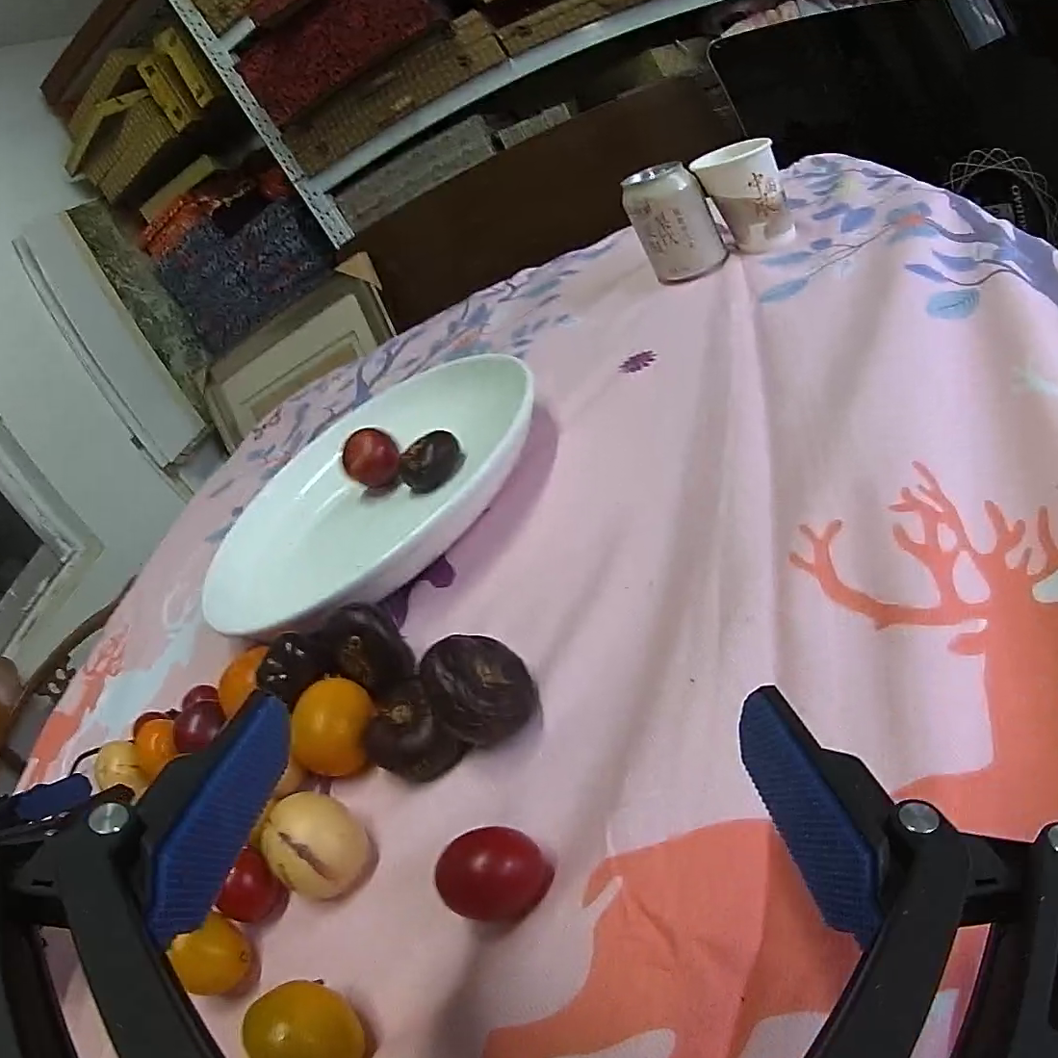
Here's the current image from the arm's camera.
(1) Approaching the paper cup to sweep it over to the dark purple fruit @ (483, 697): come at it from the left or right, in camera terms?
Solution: Right
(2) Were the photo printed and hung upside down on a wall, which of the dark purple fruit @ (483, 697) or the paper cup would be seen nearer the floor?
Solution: The paper cup
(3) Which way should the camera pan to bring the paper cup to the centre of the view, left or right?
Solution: Right
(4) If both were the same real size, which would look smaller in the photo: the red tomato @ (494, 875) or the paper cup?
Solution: The paper cup
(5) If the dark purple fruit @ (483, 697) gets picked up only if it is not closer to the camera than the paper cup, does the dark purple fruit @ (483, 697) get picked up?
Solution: No
